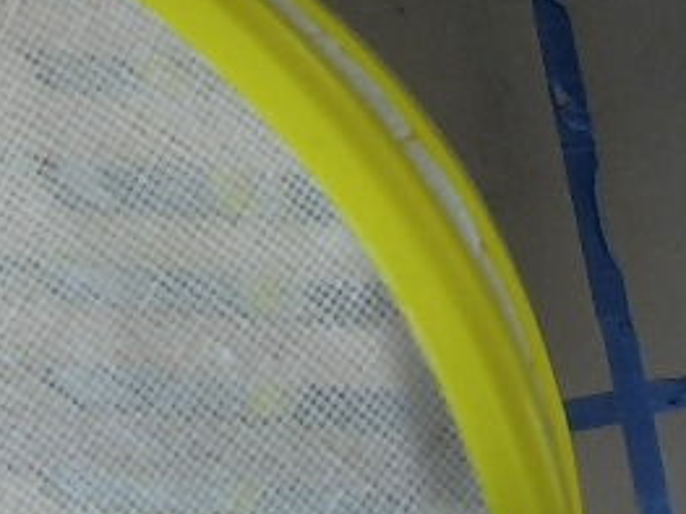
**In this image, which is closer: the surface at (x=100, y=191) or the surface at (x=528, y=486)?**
the surface at (x=528, y=486)

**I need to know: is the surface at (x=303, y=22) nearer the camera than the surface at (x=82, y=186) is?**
yes

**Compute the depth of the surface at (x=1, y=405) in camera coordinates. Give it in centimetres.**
around 16.8 cm

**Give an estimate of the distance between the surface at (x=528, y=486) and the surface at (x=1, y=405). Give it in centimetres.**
around 7.7 cm

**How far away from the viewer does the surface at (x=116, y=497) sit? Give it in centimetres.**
around 16.7 cm

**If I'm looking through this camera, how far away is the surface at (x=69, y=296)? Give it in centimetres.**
around 16.3 cm

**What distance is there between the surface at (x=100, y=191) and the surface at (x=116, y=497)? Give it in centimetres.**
around 4.1 cm

